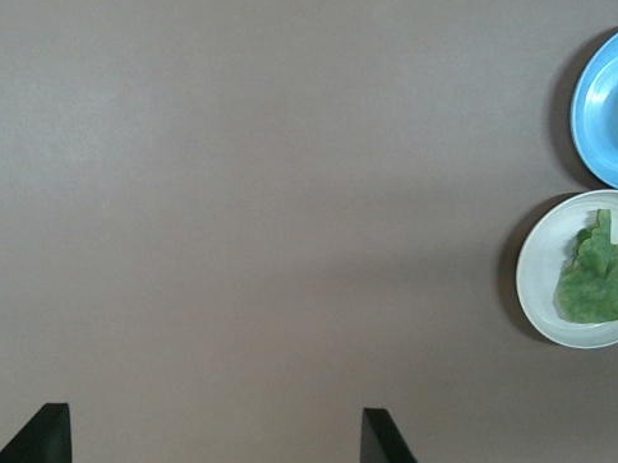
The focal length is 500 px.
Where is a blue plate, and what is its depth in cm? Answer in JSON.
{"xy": [602, 125], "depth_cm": 58.2}
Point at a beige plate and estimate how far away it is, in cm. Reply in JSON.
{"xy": [544, 305], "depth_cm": 61.9}
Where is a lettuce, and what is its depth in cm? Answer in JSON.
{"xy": [599, 274], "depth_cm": 60.4}
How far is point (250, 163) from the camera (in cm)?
58.8
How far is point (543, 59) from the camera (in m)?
0.575
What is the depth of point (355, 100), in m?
0.578
